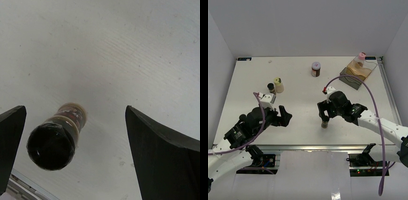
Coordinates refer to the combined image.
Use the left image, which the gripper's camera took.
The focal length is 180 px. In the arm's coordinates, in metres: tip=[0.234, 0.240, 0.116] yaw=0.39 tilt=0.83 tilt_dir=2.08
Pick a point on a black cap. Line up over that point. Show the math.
Black cap: pixel (55, 140)
Where the gripper would land: (86, 97)
Gap right in the image ≈ -0.014 m
Gap up in the image ≈ -0.024 m
Image right, in the arm's axes = (cos(yaw), sin(yaw)) = (cos(0.39), sin(0.39)) = (0.925, 0.380)
Image up, in the arm's axes = (-sin(yaw), cos(yaw)) = (-0.380, 0.925)
Move = gap right · image right + gap up · image up = -0.014 · (0.925, 0.380) + (-0.024) · (-0.380, 0.925) = (-0.004, -0.028) m
Target = tip + move = (0.234, 0.240) + (-0.004, -0.028) = (0.230, 0.212) m
Length of the move = √((-0.004)² + (-0.028)²) = 0.028 m
Lined up to begin with (within 0.02 m)? 0.028 ≥ 0.02, so no
